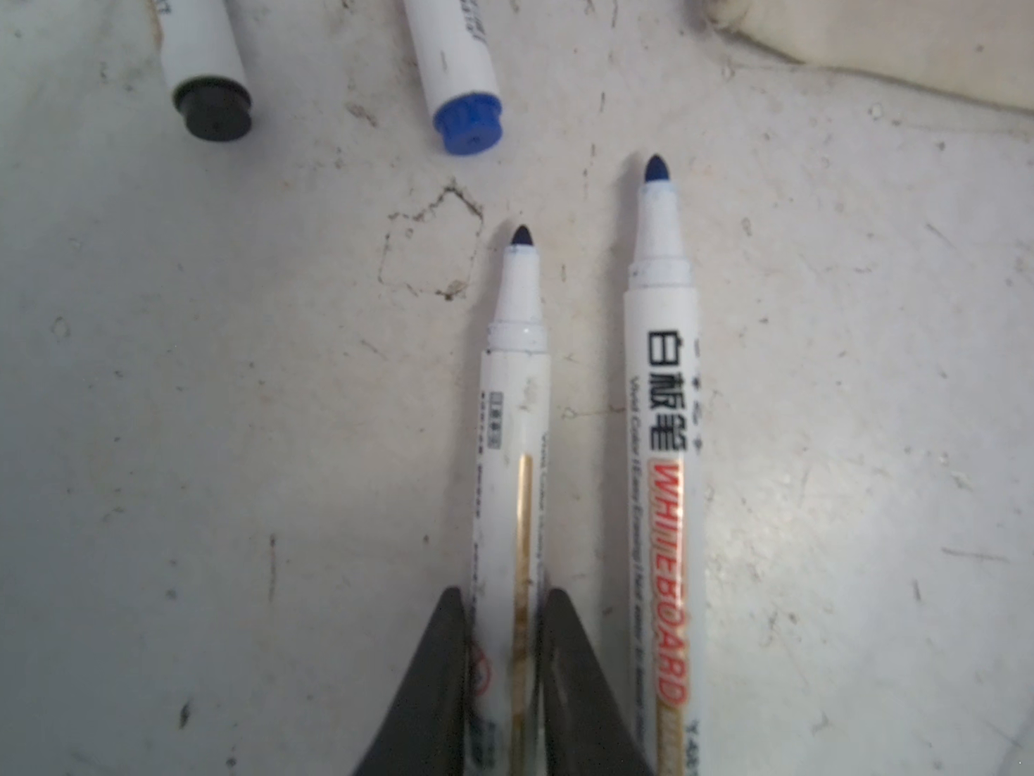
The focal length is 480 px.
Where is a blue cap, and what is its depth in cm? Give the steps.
Pixel: (467, 122)
Edge pixels: (441, 134), (499, 114)
Size in pixels = √((499 − 441)² + (134 − 114)²) = 61 px
Physical size ≈ 1.2 cm
Depth = focal length × physical size ÷ size in pixels = 480 × 1.2 ÷ 61 = 9.4 cm
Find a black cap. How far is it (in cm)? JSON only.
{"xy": [214, 99], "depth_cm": 9.1}
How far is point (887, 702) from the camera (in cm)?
9.4
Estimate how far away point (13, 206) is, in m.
0.10
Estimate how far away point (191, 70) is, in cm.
8.9
